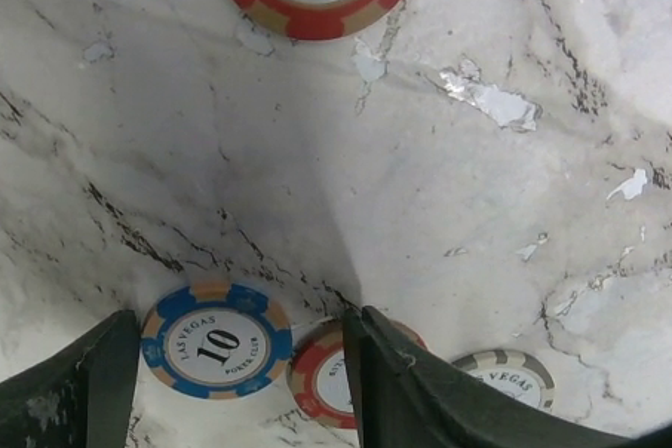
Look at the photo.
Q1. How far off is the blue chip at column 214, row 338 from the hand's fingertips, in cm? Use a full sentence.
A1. The Euclidean distance from the gripper fingertips to the blue chip at column 214, row 338 is 1.2 cm.

